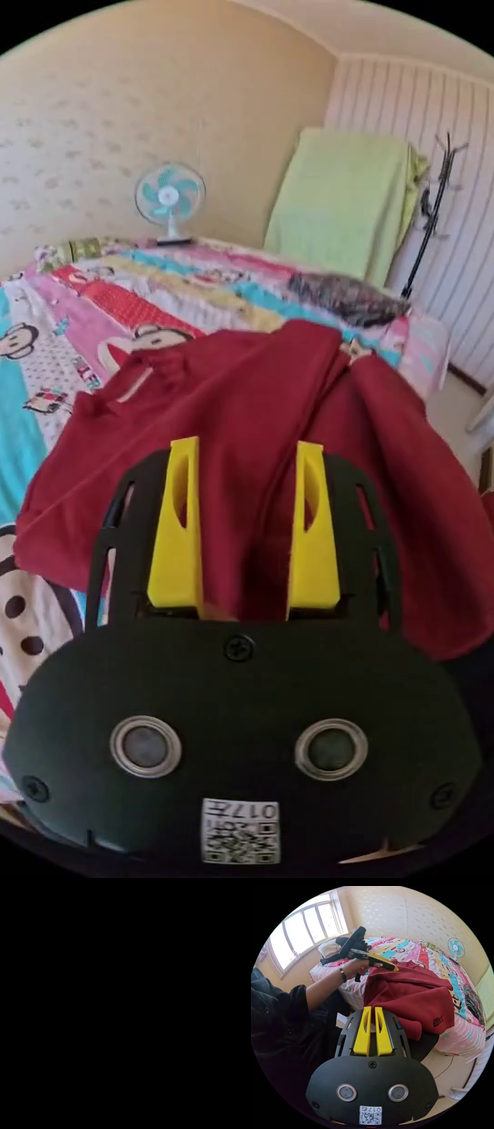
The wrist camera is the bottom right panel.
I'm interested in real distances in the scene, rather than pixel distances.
The vector from the point at (x=393, y=1040) to the point at (x=359, y=1057) has a length of 0.038 meters.
Ranking the point at (x=387, y=1023) and the point at (x=404, y=955) by depth, the farther comes out as the point at (x=404, y=955).
The distance between the lens and the point at (x=359, y=1057) is 0.048 meters.
The segment joining the point at (x=387, y=1023) and the point at (x=404, y=955) has a length of 0.808 meters.
From where the picture was taken, the point at (x=363, y=1048) is about 0.061 meters away.
Along the camera's viewing axis, the point at (x=393, y=1040) is 0.068 meters out.
